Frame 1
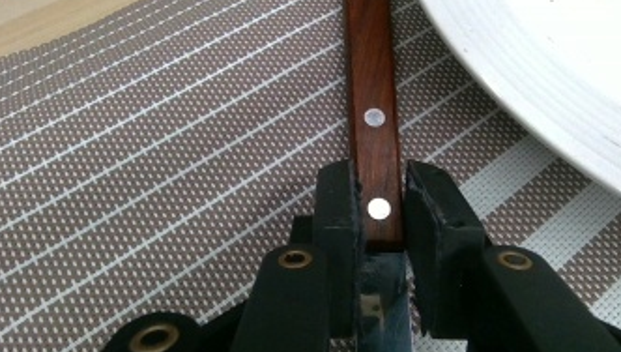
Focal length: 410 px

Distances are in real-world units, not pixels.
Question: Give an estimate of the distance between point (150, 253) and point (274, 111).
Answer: Approx. 5.4 centimeters.

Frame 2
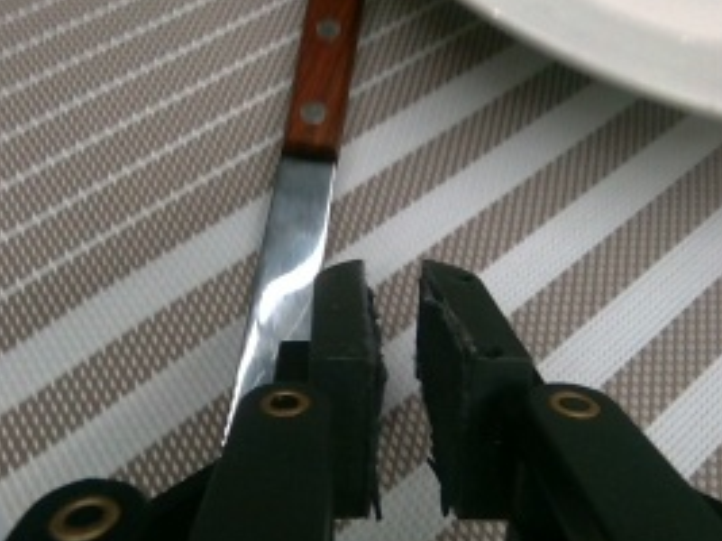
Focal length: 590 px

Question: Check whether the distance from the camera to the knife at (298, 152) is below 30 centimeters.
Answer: Yes.

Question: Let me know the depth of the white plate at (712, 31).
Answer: Approx. 16.0 centimeters.

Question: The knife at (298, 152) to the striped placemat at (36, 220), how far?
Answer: Approx. 6.1 centimeters.

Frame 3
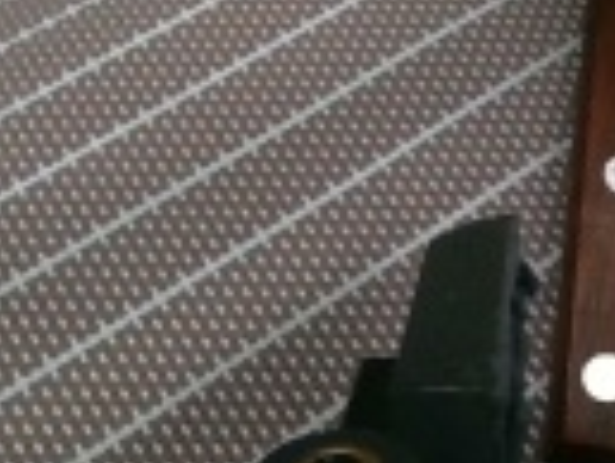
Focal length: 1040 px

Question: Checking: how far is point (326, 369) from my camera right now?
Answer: Approx. 13.2 centimeters.

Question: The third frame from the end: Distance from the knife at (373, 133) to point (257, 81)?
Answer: Approx. 5.1 centimeters.

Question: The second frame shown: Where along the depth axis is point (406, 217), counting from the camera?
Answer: Approx. 13.6 centimeters.

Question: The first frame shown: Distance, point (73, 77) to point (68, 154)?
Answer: Approx. 3.1 centimeters.

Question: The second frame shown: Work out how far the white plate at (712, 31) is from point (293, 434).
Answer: Approx. 16.2 centimeters.

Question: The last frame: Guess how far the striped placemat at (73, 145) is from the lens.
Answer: Approx. 15.3 centimeters.

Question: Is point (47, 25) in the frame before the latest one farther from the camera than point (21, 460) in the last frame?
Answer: Yes.

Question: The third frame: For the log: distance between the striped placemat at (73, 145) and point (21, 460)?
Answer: Approx. 4.3 centimeters.

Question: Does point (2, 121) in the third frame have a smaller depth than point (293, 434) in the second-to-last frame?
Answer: No.

